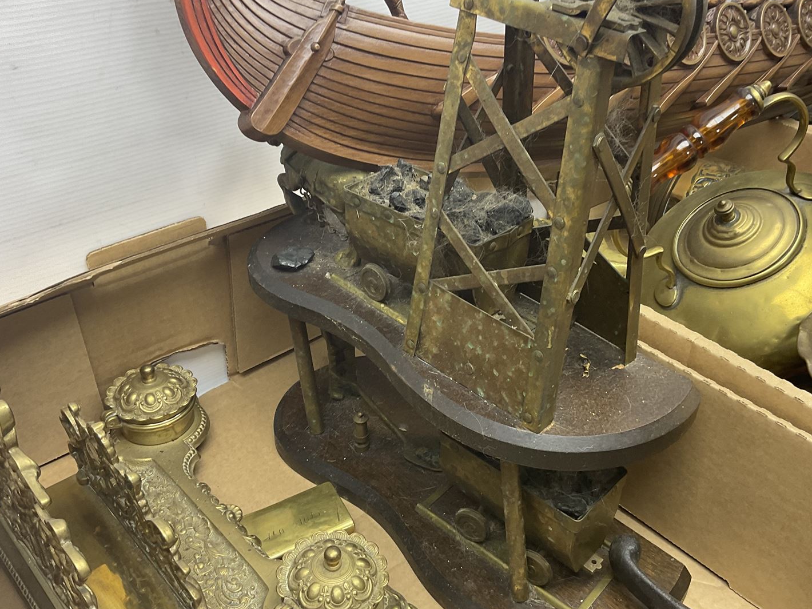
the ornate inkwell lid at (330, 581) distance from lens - 592 millimetres
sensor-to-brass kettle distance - 676 millimetres
